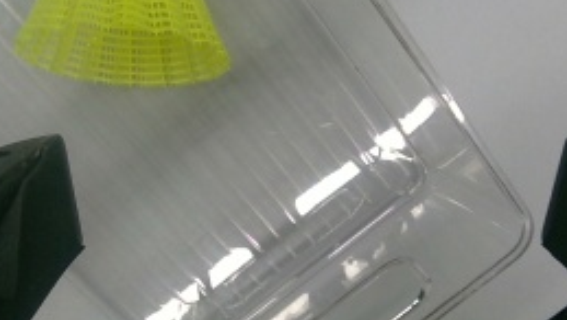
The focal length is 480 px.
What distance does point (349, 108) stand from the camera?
0.215m

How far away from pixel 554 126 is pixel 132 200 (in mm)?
207

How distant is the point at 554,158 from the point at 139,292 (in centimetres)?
20.8

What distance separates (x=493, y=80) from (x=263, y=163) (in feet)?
0.401

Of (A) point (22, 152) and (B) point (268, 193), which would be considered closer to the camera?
(A) point (22, 152)

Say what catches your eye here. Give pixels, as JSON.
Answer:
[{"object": "shuttlecock", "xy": [123, 7]}]

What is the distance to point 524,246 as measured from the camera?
22.9 cm

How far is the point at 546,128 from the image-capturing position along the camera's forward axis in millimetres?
237

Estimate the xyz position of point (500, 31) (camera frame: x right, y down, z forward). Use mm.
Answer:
(108, -64, 236)

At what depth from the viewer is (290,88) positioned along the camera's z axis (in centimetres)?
21.0

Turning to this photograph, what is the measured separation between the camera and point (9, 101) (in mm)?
189

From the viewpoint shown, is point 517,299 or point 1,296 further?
point 517,299

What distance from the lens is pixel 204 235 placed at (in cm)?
19.6

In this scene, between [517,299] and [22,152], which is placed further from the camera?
[517,299]

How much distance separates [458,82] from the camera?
229 millimetres

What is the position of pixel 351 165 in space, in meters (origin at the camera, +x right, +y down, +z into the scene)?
(0.030, 0.003, 0.213)

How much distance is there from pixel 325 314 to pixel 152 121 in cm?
11.0

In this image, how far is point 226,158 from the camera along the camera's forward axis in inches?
7.92
